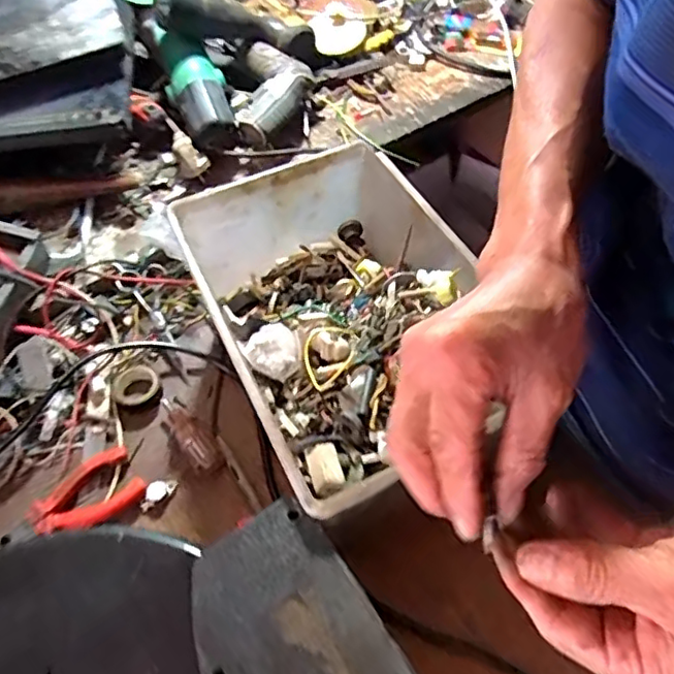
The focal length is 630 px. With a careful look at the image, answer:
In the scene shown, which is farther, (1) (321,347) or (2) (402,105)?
(2) (402,105)

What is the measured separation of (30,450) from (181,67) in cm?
43.6

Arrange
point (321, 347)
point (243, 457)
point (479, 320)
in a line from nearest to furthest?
1. point (479, 320)
2. point (321, 347)
3. point (243, 457)

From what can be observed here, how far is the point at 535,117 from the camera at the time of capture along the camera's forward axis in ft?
1.218

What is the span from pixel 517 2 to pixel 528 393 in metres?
0.780

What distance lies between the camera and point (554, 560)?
287 millimetres

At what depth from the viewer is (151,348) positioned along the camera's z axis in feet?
1.922

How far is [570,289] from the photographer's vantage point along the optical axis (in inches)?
11.98

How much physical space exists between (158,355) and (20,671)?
29.7cm

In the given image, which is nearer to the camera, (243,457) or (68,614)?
(68,614)

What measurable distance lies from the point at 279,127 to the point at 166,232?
0.178m

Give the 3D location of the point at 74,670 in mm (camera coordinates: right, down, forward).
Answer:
(-150, 190, 366)

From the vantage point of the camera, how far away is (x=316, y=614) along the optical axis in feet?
1.153

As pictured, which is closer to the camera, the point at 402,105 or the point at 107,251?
the point at 107,251

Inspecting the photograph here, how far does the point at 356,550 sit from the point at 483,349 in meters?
0.297

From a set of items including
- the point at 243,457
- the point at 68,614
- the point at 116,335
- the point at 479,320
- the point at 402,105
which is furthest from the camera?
the point at 402,105

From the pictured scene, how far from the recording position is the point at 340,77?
0.789m

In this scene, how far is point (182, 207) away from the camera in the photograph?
0.519 metres

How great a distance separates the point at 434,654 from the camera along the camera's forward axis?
0.470 meters

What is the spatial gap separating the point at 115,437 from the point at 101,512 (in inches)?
3.12

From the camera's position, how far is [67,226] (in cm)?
65.6

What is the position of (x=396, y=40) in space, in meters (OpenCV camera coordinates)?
(0.080, -0.395, 0.827)

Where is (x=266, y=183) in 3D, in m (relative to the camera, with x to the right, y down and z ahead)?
(-0.061, -0.134, 0.542)
